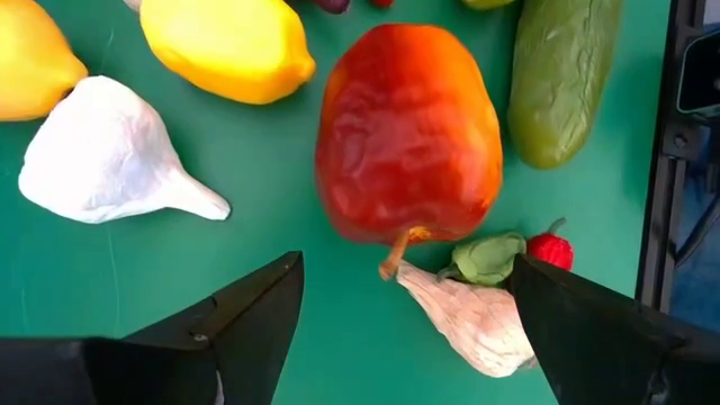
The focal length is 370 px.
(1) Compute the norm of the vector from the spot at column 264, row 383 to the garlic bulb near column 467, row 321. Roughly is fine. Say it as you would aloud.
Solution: eleven centimetres
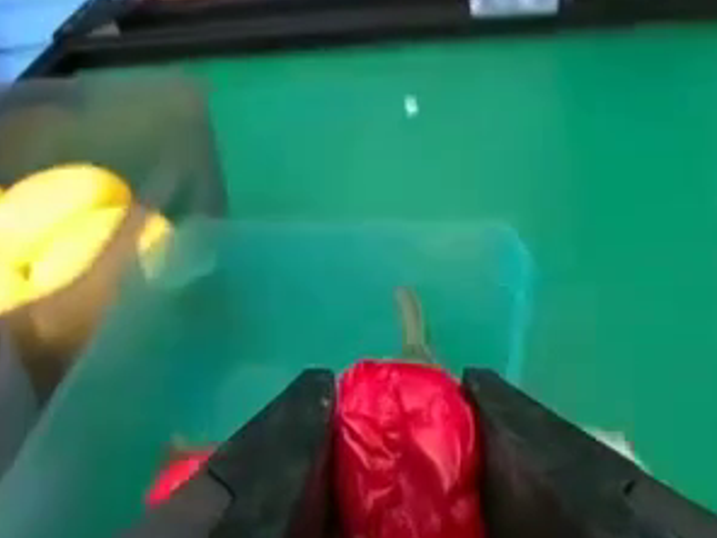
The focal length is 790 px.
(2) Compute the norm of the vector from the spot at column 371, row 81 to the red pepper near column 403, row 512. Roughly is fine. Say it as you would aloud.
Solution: thirty-nine centimetres
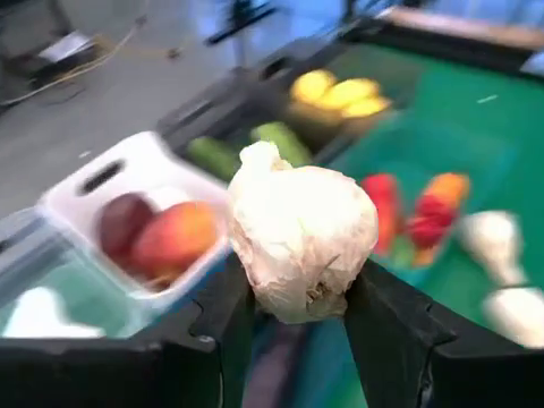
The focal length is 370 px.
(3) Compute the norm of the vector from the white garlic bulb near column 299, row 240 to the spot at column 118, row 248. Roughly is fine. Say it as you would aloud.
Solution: twenty-nine centimetres
